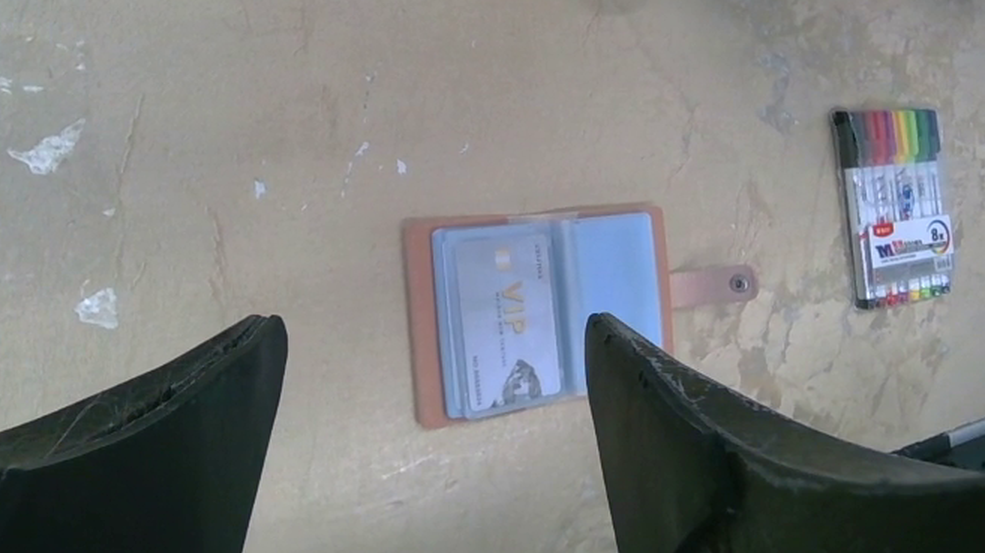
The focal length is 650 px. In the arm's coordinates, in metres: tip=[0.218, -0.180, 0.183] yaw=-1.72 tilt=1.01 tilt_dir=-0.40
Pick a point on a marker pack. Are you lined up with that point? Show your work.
Marker pack: at (888, 138)
Where the gripper would land if lowered vertically: (312, 313)
Error right in the image ~ 0.396 m
Error up in the image ~ 0.123 m
Image right, in the arm's axes = (cos(yaw), sin(yaw)) = (cos(-1.72), sin(-1.72)) = (-0.149, -0.989)
Image up, in the arm's axes = (-sin(yaw), cos(yaw)) = (0.989, -0.149)
Move = error right * image right + error up * image up = 0.396 * (-0.149, -0.989) + 0.123 * (0.989, -0.149) = (0.063, -0.410) m
New position = tip + move = (0.218, -0.180) + (0.063, -0.410) = (0.281, -0.590) m
Length of the move = sqrt(0.063**2 + (-0.410)**2) = 0.415 m
Lined up (within 0.02 m)? 0.415 >= 0.02, so no
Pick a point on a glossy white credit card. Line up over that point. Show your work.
Glossy white credit card: at (502, 266)
Where the gripper would land if lowered vertically: (312, 313)
Error right in the image ~ 0.095 m
Error up in the image ~ 0.024 m
Image right, in the arm's axes = (cos(yaw), sin(yaw)) = (cos(-1.72), sin(-1.72)) = (-0.149, -0.989)
Image up, in the arm's axes = (-sin(yaw), cos(yaw)) = (0.989, -0.149)
Move = error right * image right + error up * image up = 0.095 * (-0.149, -0.989) + 0.024 * (0.989, -0.149) = (0.010, -0.098) m
New position = tip + move = (0.218, -0.180) + (0.010, -0.098) = (0.228, -0.278) m
Length of the move = sqrt(0.010**2 + (-0.098)**2) = 0.099 m
Lined up before moving (within 0.02 m)? 0.099 >= 0.02, so no
